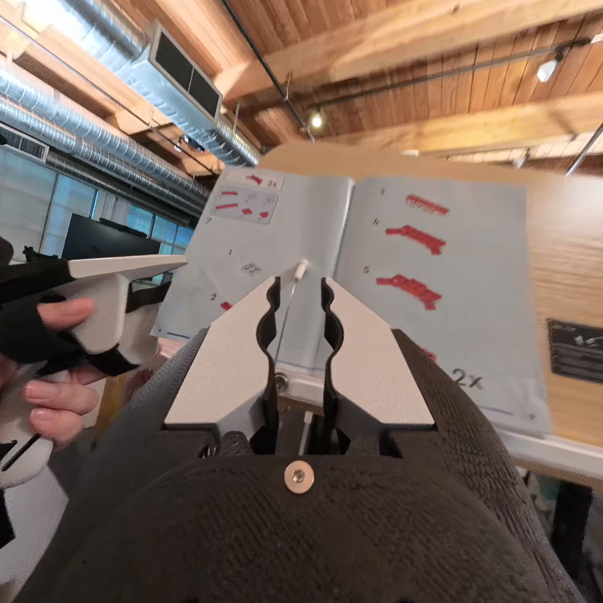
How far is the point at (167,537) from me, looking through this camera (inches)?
Roughly 1.7 in
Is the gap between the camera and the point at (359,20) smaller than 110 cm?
Nope
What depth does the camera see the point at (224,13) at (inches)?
Roughly 89.7 in
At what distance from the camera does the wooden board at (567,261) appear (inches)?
Roughly 7.2 in
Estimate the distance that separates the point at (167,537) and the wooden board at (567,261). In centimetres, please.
Roughly 26.6 cm
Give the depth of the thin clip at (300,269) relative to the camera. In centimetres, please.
Roughly 19.6 cm
